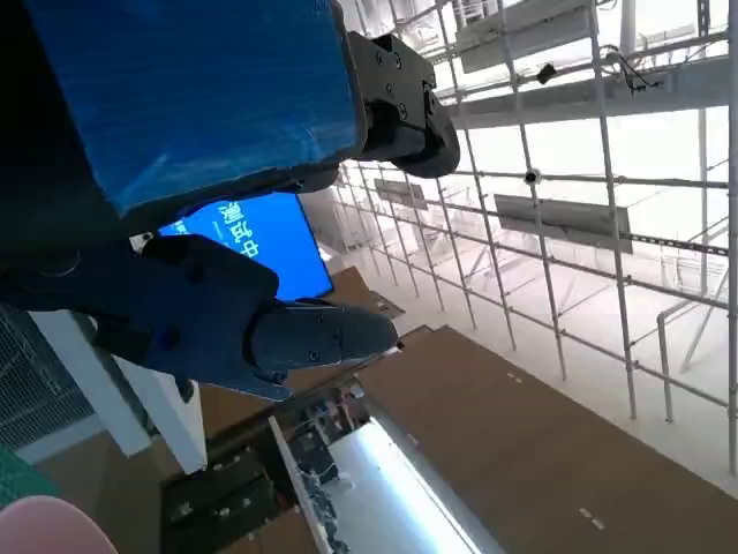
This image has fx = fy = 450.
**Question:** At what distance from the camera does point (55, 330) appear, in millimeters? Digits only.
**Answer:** 849

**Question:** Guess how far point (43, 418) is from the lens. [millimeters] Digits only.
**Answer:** 1008

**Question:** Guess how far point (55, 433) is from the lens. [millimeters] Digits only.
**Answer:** 987

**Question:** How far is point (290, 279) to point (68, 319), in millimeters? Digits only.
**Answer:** 533

